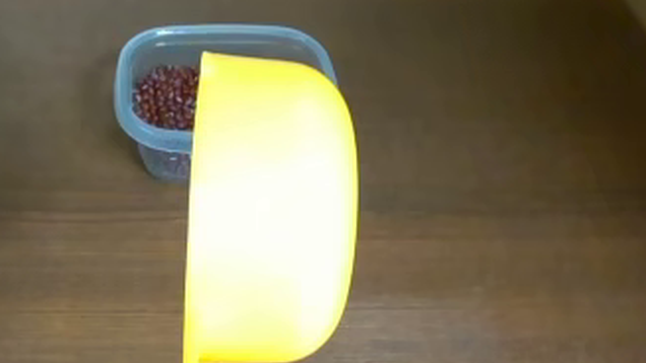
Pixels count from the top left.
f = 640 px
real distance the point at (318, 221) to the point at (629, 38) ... 70.0 centimeters
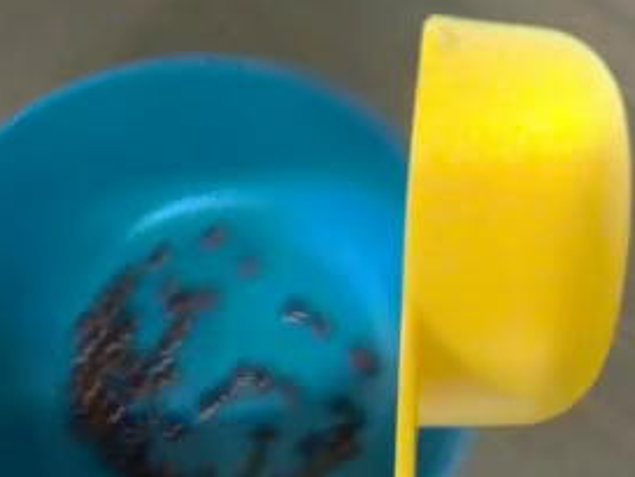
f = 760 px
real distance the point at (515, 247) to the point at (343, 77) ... 26.8 centimeters
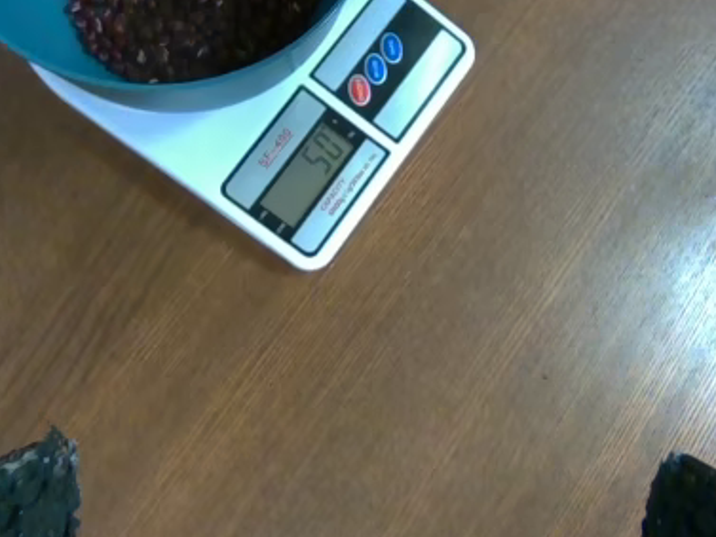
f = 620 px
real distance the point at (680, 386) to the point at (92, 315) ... 30.2 centimeters
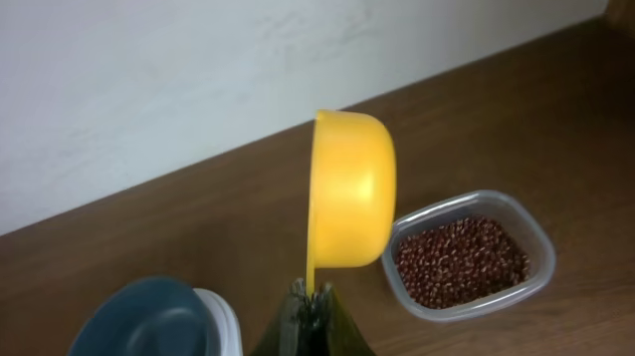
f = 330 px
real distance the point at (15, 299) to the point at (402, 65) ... 76.9 centimeters
